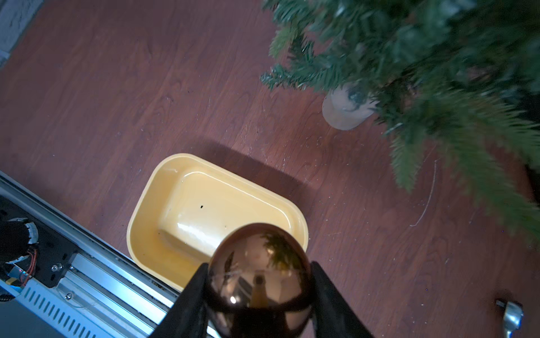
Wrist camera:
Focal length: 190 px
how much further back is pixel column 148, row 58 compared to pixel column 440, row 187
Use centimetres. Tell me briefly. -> Around 5.7 centimetres, I think.
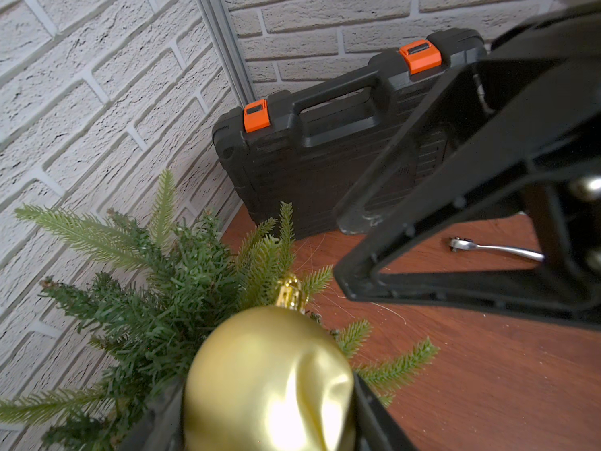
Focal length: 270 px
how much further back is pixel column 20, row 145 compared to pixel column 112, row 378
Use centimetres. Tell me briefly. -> Around 16.2 centimetres, I think.
